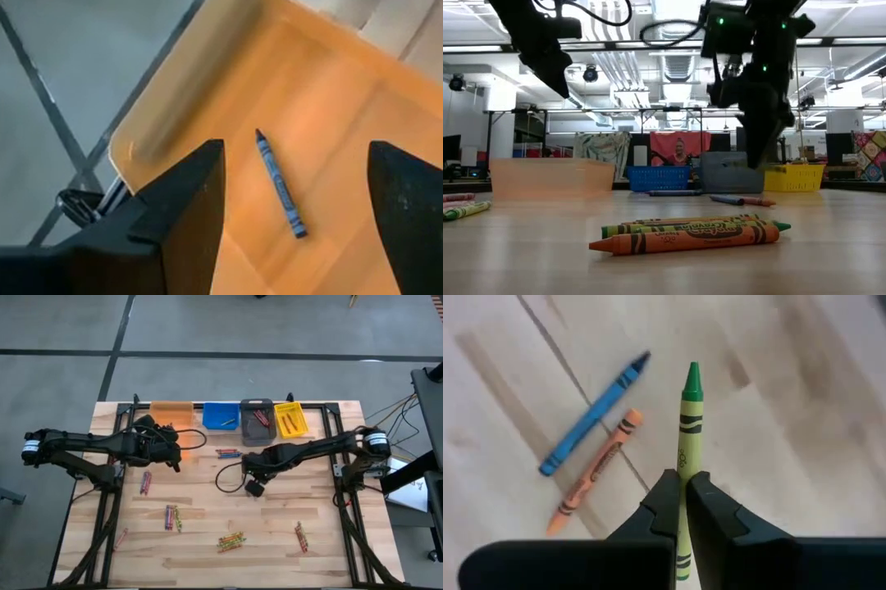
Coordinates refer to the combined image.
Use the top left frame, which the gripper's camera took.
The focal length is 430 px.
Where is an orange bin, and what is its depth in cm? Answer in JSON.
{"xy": [335, 134], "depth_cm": 31.4}
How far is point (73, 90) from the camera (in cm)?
204.9
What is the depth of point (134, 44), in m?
1.894
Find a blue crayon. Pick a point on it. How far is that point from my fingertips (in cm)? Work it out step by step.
Where the fingertips would meet: pixel (299, 159), depth ≈ 11.0 cm
Blue crayon: pixel (279, 183), depth ≈ 31.8 cm
Ahead = object depth − fingertip depth = 31.8 − 11.0 = 20.8 cm
Right of the fingertips ≈ 0.5 cm
Down from the fingertips ≈ 5.4 cm
Total distance = √(ahead² + right² + down²) = √(20.8² + 0.5² + 5.4²) = 21.5 cm
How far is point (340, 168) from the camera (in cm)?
30.4
